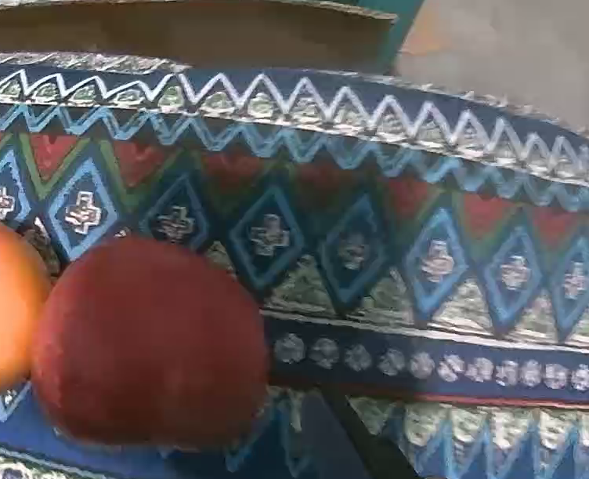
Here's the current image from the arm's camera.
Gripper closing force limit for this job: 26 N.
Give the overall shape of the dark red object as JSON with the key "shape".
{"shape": "round"}

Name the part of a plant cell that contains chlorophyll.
Chlorophyll is found in the chloroplasts.

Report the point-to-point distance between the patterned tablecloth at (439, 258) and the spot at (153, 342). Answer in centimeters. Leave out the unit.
12.6

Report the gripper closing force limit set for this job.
The gripper closing force limit is 26 N.

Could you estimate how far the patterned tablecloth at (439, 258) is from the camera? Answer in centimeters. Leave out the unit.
19.5

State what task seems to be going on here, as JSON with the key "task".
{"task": "reaching toward round, fruit-like objects on a patterned cloth"}

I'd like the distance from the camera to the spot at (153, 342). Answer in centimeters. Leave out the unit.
11.5

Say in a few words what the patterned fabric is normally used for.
Covering or decorating a surface

